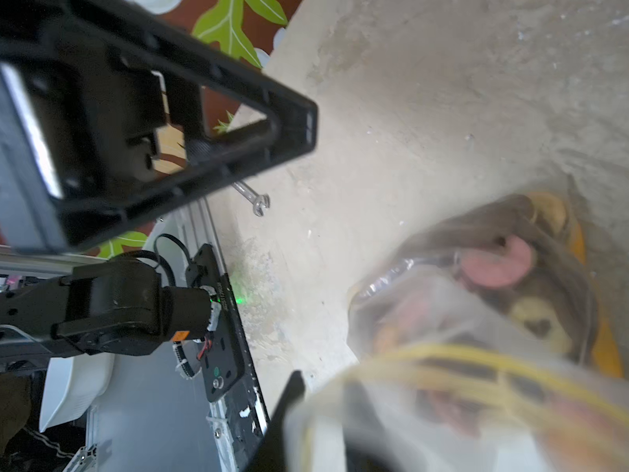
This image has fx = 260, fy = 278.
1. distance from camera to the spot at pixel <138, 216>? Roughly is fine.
About 8 centimeters.
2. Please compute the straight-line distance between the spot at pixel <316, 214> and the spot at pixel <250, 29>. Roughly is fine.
About 35 centimeters.
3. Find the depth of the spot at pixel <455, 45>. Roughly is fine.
About 22 centimeters.
